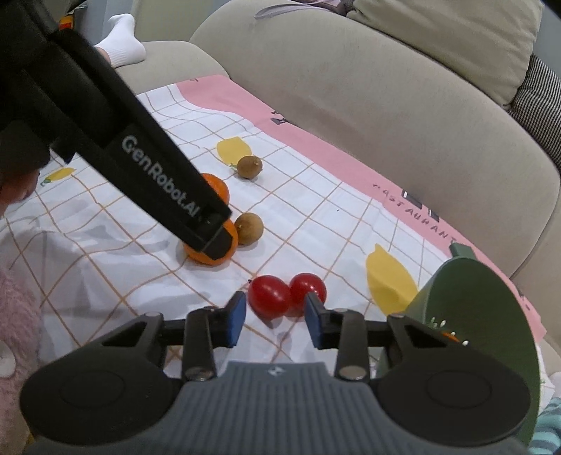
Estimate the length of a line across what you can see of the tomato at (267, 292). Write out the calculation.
True size ≈ 3.2 cm
Endpoints: (262, 275), (275, 317)
Apparent size = √((275 − 262)² + (317 − 275)²) = 44 px
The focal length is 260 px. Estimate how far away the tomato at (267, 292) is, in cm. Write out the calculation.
Distance from the camera = focal length × true size ÷ apparent size = 260 × 3.2 ÷ 44 = 18.9 cm
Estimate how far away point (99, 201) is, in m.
0.207
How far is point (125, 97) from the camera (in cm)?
4.9
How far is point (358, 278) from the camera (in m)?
0.236
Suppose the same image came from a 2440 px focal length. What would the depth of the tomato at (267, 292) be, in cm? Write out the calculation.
Distance from the camera = focal length × true size ÷ apparent size = 2440 × 3.2 ÷ 44 = 177.5 cm
